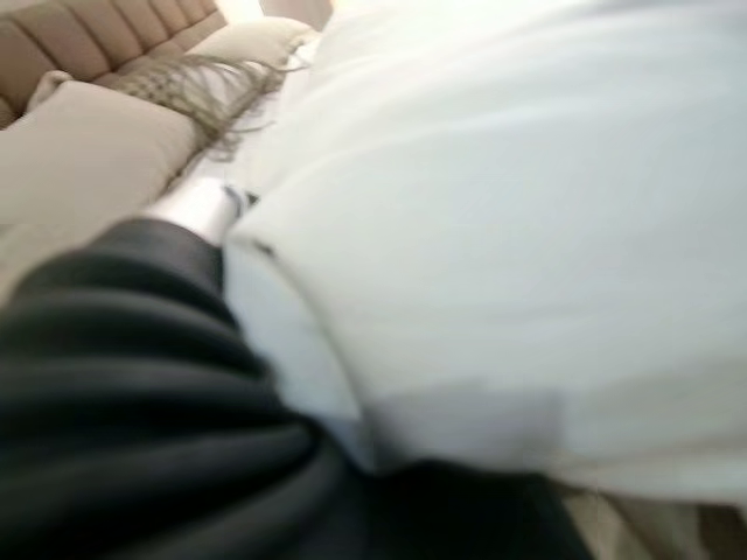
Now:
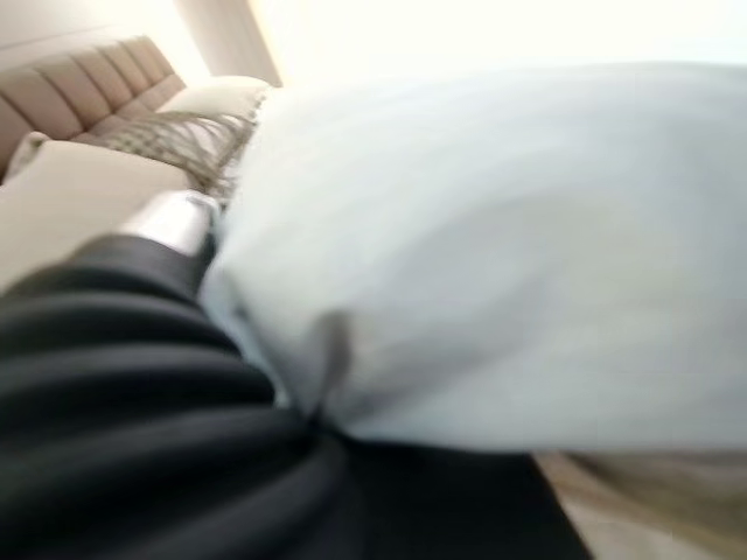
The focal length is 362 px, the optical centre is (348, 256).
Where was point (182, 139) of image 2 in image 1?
[194, 85]
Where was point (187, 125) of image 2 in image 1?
[201, 70]
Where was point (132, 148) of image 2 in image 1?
[146, 93]
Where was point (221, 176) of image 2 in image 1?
[230, 129]
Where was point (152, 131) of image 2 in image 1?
[166, 75]
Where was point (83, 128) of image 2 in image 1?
[110, 68]
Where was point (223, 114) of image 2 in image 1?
[246, 60]
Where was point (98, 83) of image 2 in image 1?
[131, 21]
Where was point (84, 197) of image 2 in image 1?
[78, 142]
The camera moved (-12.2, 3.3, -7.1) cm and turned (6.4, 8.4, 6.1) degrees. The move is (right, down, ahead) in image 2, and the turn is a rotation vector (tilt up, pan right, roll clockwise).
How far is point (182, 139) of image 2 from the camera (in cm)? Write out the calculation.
Match in image 1: (194, 85)
Lens distortion: small
With the camera's turn undone = (194, 85) rotated by (-6.4, -8.4, -6.1) degrees = (119, 141)
Parallax in x = 119 - 182 = -63 px
Pixels from centre = 119 - 348 = -229 px
Depth = (focal length * move right - pixels from centre * move ahead) / parallax = (362 * (-12.2) - (-229) * (-7.1)) / (-63) = (-4416.4 - 1625.9) / (-63) = -6042.3 / (-63) = 95.9 cm
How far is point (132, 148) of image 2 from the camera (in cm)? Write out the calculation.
Match in image 1: (146, 93)
Lens distortion: small
With the camera's turn undone = (146, 93) rotated by (-6.4, -8.4, -6.1) degrees = (65, 152)
Parallax in x = 65 - 132 = -67 px
Pixels from centre = 65 - 348 = -283 px
Depth = (focal length * move right - pixels from centre * move ahead) / parallax = (362 * (-12.2) - (-283) * (-7.1)) / (-67) = (-4416.4 - 2009.3) / (-67) = -6425.7 / (-67) = 95.9 cm
